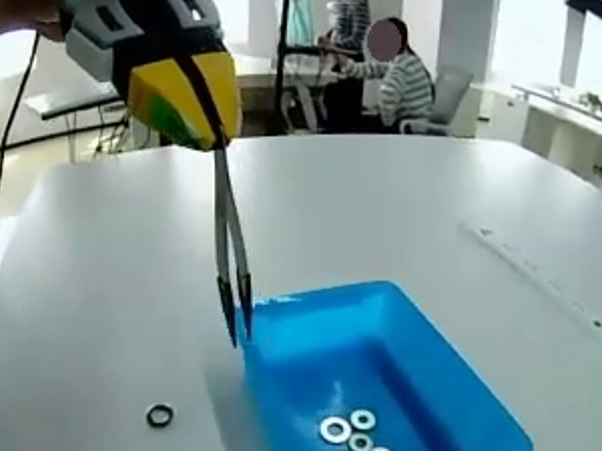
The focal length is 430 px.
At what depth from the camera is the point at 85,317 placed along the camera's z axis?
32.8cm

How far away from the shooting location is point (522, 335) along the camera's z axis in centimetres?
33.9

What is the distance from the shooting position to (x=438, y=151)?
0.893 m

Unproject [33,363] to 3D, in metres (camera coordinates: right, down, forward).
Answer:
(-0.212, 0.097, 0.272)

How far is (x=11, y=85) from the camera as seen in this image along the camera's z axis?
11.244 feet

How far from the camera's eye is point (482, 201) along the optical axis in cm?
63.5

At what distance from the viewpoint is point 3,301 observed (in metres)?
0.342

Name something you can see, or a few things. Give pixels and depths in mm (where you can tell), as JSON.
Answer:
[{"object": "loose washer", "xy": [157, 417], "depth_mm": 240}, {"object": "tweezers", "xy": [229, 243]}, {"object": "container", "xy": [444, 383], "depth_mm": 242}]

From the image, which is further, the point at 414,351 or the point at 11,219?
the point at 11,219

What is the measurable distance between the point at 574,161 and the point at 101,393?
142.09 inches

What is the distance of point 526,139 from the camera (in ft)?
9.402

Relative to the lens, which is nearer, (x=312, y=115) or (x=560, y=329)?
(x=560, y=329)

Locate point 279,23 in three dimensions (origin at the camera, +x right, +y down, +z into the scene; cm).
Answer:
(-9.4, -98.1, 186.9)

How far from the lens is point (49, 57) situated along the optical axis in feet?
11.118

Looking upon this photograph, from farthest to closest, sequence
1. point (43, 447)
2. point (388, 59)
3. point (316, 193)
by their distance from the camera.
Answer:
point (388, 59) > point (316, 193) > point (43, 447)

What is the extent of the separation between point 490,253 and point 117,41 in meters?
0.453

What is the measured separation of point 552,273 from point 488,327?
17.3cm

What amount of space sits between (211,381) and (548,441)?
0.245 m
